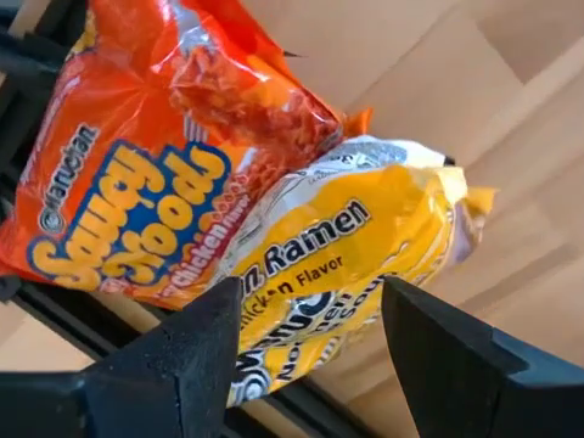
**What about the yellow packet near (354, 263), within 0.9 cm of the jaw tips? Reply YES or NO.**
NO

